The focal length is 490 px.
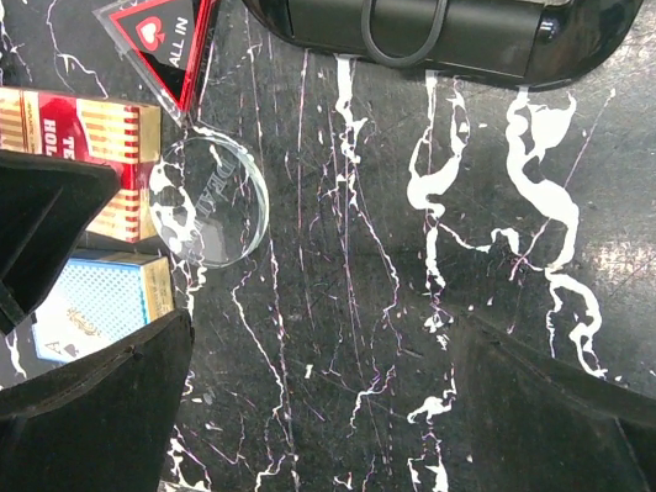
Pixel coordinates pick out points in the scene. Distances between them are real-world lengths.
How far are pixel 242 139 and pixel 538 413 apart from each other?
178 millimetres

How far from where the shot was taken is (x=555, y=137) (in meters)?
0.179

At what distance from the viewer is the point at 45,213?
0.605 ft

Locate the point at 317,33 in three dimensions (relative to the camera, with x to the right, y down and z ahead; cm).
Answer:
(-0.4, -8.0, 18.4)

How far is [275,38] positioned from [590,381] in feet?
0.587

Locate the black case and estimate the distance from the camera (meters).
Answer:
[450,11], 0.159 meters

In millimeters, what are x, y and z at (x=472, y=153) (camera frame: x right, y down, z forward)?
(57, -36, 190)

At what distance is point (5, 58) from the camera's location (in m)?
0.266

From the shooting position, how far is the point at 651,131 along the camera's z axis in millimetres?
167

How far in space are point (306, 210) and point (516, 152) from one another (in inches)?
3.60

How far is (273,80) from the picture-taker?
213 mm

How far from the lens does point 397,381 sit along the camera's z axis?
0.226m

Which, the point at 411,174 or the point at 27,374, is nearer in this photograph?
the point at 411,174

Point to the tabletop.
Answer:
[348, 181]

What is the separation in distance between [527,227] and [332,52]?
0.339 ft

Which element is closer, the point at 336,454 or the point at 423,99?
the point at 423,99

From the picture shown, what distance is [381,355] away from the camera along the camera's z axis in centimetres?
22.5

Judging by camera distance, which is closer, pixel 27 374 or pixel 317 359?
pixel 317 359

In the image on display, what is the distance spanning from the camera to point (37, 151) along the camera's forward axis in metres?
0.246
